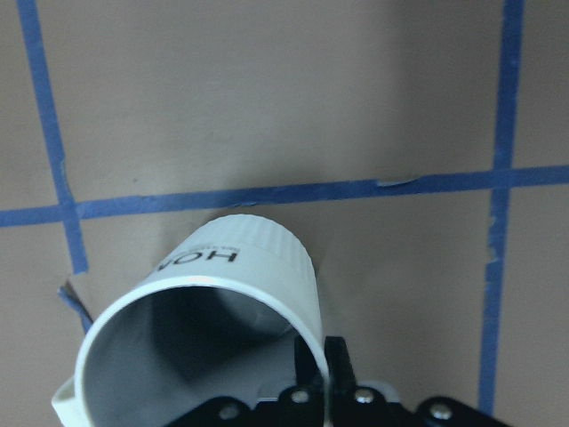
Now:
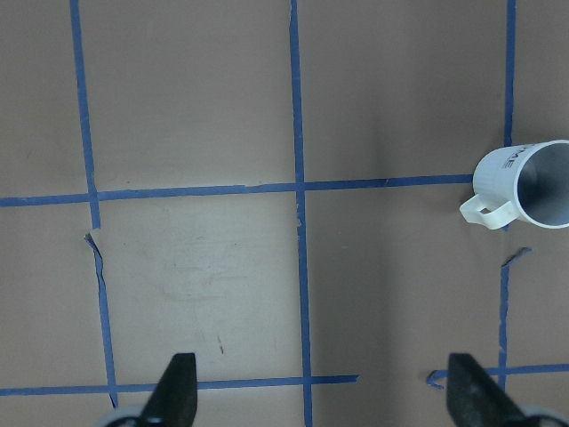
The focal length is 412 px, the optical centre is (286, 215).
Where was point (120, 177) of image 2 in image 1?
[118, 171]
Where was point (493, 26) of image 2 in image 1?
out of view
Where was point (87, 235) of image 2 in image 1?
[64, 286]
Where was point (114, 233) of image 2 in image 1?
[115, 281]
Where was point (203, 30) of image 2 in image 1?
out of view
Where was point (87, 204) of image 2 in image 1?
[59, 226]
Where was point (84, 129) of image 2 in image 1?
[37, 72]
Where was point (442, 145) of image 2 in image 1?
out of view
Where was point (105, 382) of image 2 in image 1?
out of view
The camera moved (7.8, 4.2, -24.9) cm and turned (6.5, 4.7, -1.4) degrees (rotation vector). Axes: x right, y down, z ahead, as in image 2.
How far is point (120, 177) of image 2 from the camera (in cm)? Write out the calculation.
In image 1: (118, 171)
Lens distortion: small
Corrected for the turn = (118, 171) rotated by (-6.5, -4.7, 1.4) degrees = (79, 213)
Shift in x = 79 - 120 = -41 px
Pixels from centre = 79 - 286 = -207 px
Depth = (focal length * move right - pixels from centre * move ahead) / shift = (412 * 7.8 - (-207) * (-24.9)) / (-41) = (3213.6 - 5154.3) / (-41) = -1940.7 / (-41) = 47.3 cm
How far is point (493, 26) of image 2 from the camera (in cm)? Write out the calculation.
In image 1: out of view, so can't triangulate
Estimated depth ~ 45.2 cm
